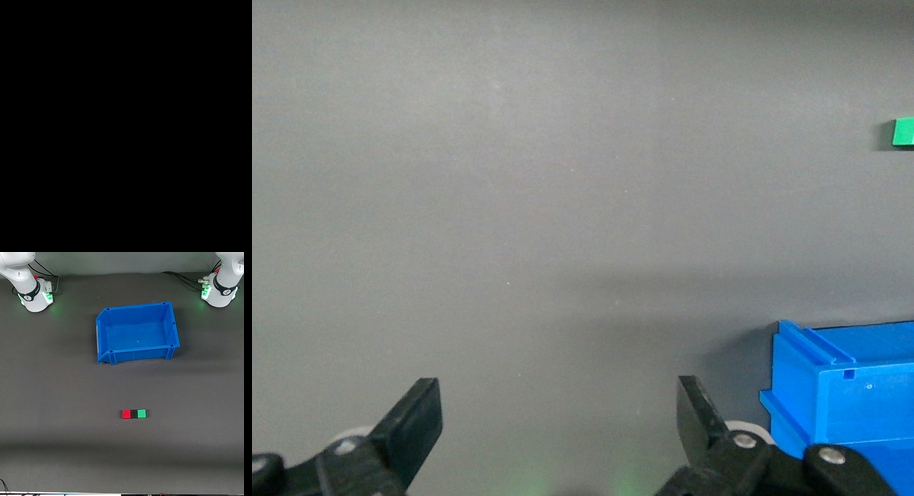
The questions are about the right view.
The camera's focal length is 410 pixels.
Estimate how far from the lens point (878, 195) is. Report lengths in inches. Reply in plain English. In camera coordinates, point (878, 195) has a depth of 22.5 inches.
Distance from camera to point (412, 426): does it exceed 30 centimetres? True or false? False.
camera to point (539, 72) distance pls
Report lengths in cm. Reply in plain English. The camera sees point (539, 72) at a depth of 53.1 centimetres.
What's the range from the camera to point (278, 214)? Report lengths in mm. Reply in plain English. Along the camera's viewing axis, point (278, 214) is 556 millimetres out.
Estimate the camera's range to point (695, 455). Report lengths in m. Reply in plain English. Point (695, 455) is at a depth of 0.125 metres.
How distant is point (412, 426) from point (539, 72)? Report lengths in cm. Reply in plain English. Going straight from point (539, 72) to point (412, 426) covers 49.6 centimetres.
